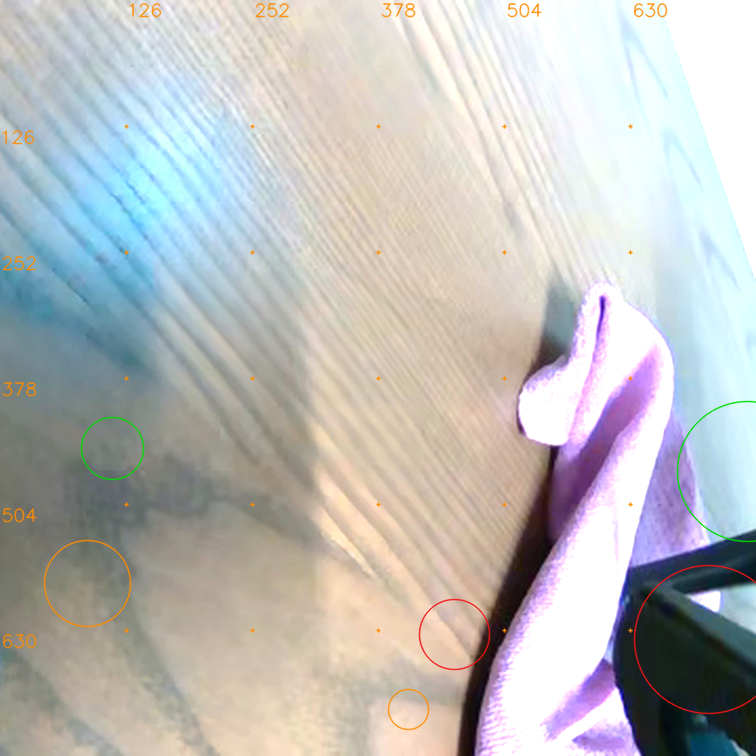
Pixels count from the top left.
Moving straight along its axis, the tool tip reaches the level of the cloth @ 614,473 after seven inches.
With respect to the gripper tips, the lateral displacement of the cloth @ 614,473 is five inches to the right.
